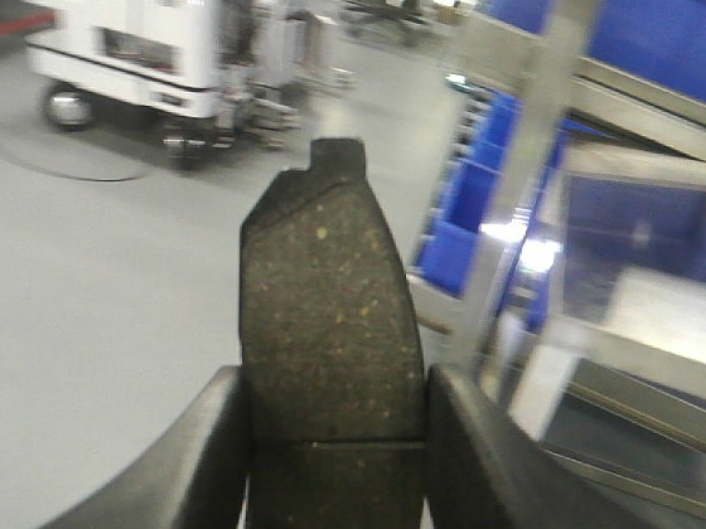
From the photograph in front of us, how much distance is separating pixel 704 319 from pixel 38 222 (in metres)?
1.864

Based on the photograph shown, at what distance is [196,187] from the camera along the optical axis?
222.9 centimetres

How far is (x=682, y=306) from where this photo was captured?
2.077ft

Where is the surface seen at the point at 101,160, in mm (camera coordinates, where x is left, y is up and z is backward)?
(928, 384, -2276)

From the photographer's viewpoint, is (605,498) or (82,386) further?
(82,386)

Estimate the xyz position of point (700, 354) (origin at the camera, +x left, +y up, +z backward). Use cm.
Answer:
(-31.4, -8.1, -57.6)

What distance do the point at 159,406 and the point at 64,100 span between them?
148.0cm

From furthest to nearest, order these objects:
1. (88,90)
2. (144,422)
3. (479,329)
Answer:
(88,90)
(144,422)
(479,329)

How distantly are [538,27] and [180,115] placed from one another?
154.9 cm

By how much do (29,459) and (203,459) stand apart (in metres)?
1.396

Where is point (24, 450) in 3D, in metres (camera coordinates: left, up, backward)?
(0.675, -0.382, -1.282)

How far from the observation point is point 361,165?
0.123 meters

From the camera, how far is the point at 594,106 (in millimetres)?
985

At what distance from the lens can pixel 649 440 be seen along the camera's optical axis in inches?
65.82

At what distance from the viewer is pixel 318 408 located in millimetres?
110

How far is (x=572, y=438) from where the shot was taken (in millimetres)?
1644

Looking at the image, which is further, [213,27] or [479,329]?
[213,27]

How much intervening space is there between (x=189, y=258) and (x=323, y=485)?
184.2 centimetres

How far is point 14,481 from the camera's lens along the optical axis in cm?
122.4

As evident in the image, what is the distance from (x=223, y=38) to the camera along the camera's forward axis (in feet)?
7.390

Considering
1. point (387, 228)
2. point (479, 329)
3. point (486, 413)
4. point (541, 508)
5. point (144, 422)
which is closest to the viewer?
point (541, 508)

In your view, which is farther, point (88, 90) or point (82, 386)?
point (88, 90)

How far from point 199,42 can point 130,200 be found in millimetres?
582
